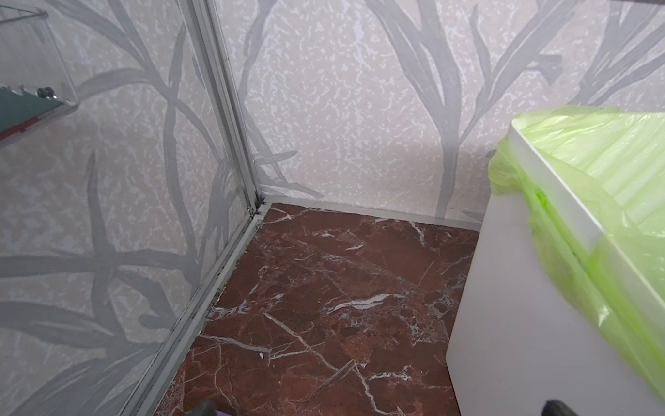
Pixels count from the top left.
The distance from the camera to point column 180, row 147 is 532 millimeters.
The depth at point column 551, row 243 is 160 millimeters.
Point column 135, row 216 lies at roughly 463 millimeters from the camera.
The range from the camera to point column 157, row 128 is 484 millimeters.
The estimated depth of point column 506, row 199 from the camera is 226 millimeters.
The depth of point column 287, row 136 is 621 millimeters.
The estimated depth of point column 98, row 294 from the camera is 420 millimeters.
